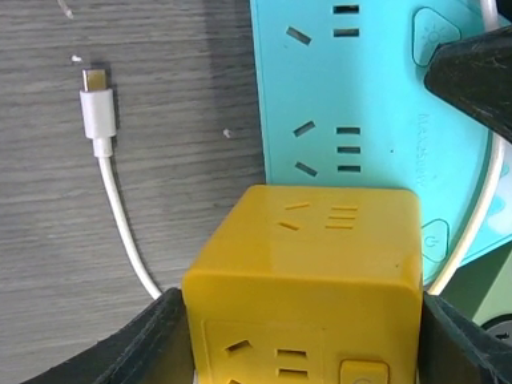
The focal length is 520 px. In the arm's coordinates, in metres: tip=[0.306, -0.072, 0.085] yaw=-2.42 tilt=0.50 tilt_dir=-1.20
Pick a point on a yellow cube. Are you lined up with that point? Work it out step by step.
Yellow cube: at (301, 290)
Going straight down, the gripper lands at: (307, 300)
Error right in the image ≈ -0.005 m
Error up in the image ≈ 0.017 m
Image right, in the arm's axes = (cos(yaw), sin(yaw)) = (cos(-2.42), sin(-2.42)) = (-0.751, -0.661)
Image up, in the arm's axes = (-sin(yaw), cos(yaw)) = (0.661, -0.751)
Move = error right × image right + error up × image up = -0.005 × (-0.751, -0.661) + 0.017 × (0.661, -0.751) = (0.015, -0.009) m
New position = tip + move = (0.306, -0.072) + (0.015, -0.009) = (0.321, -0.081) m
Length of the move = √(0.015² + (-0.009)²) = 0.017 m
Lined up (within 0.02 m)? 0.017 < 0.02, so yes
